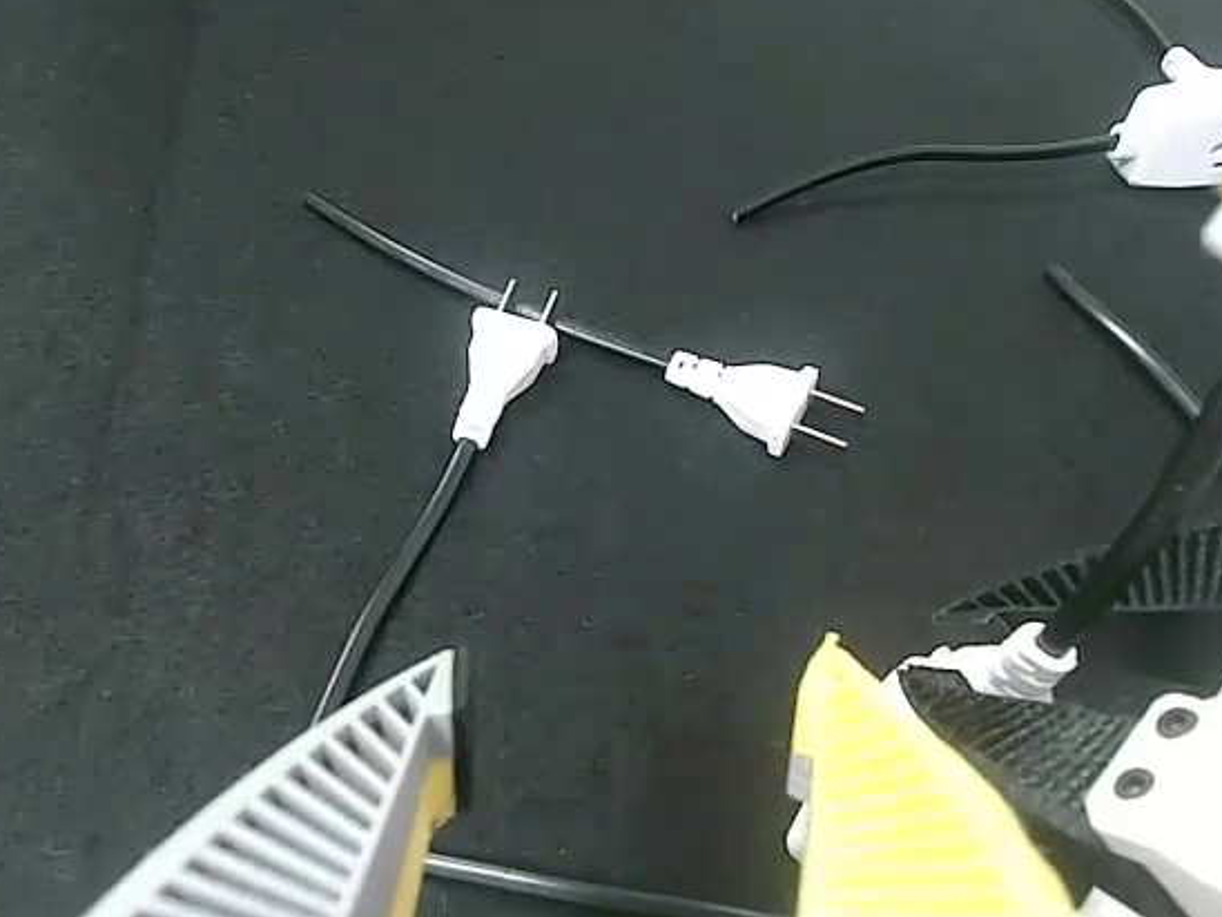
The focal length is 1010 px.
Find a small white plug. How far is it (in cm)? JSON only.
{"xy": [511, 346], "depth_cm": 27.4}
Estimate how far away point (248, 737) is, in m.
0.22
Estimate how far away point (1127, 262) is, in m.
0.32
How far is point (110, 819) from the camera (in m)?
0.21
